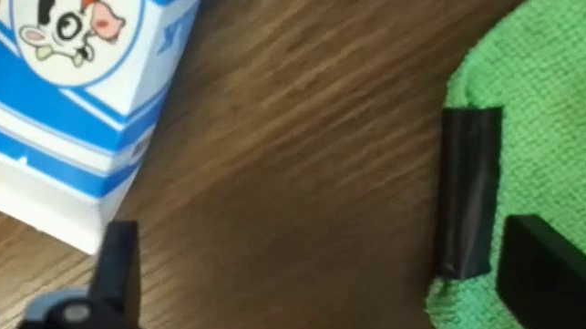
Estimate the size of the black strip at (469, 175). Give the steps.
Actual span ≈ 4.8 cm
Opposite edges: (463, 278), (473, 109)
Span in the image = √((473 − 463)² + (278 − 109)²) = 169 px
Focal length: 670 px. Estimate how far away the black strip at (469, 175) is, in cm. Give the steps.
Depth = focal length × actual span / span in the image = 670 × 4.8 / 169 = 19.0 cm
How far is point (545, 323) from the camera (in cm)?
14.1
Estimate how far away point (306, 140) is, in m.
0.20
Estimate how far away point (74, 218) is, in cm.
18.4
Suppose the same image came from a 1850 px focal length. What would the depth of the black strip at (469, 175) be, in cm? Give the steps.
Depth = focal length × actual span / span in the image = 1850 × 4.8 / 169 = 52.5 cm
